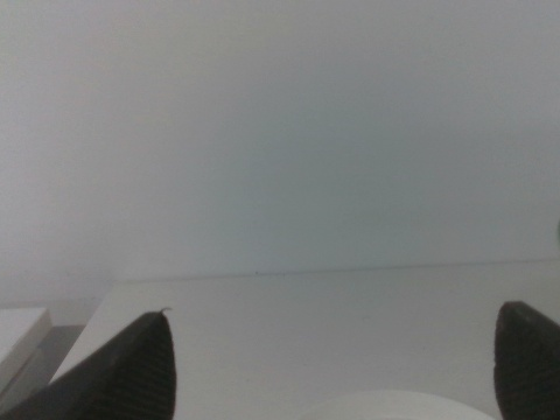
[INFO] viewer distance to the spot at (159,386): 111 mm.
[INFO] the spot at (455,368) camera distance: 459 mm.
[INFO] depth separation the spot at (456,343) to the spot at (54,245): 158 mm.
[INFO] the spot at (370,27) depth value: 564 mm.
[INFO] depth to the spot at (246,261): 658 mm.
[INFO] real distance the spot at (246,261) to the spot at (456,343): 272 mm.
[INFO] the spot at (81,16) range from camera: 567 mm.
